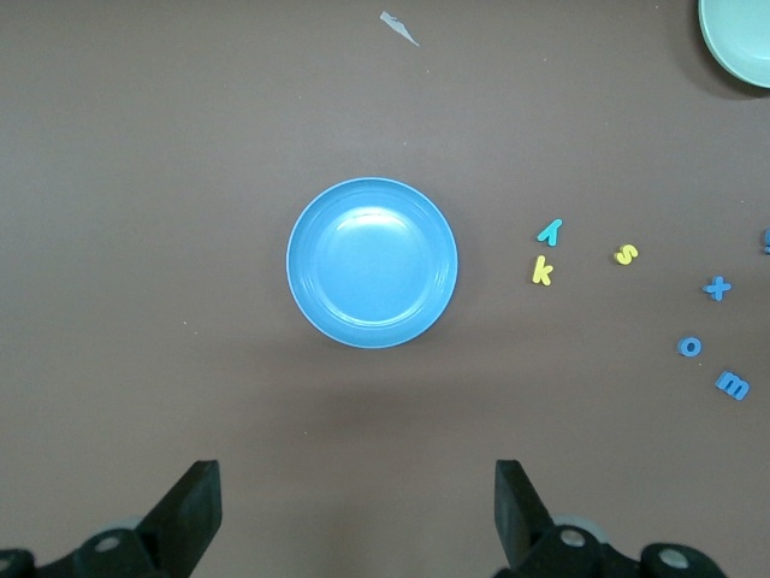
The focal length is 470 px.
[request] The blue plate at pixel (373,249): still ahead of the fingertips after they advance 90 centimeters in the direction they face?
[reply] No
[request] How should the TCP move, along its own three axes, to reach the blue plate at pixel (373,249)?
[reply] Left 0.8 centimeters, up 8.0 centimeters, forward 39.8 centimeters
